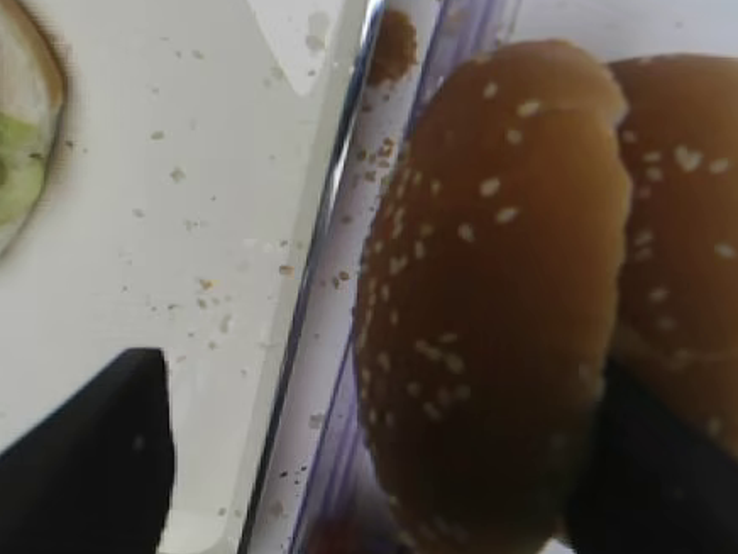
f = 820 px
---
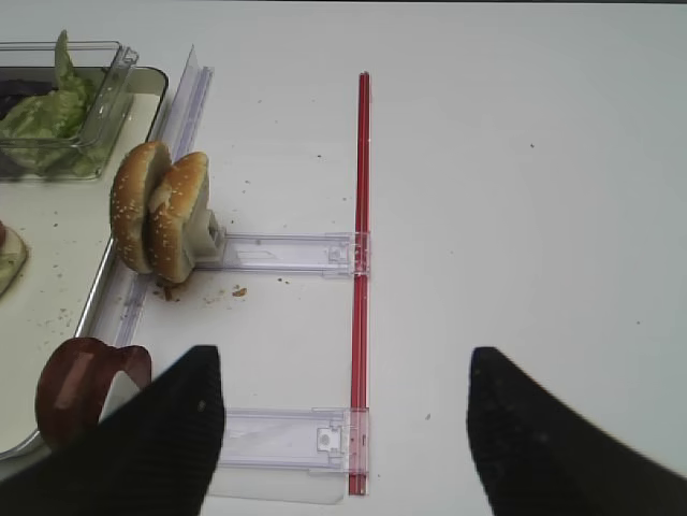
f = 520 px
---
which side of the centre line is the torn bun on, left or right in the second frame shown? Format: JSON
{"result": "left"}

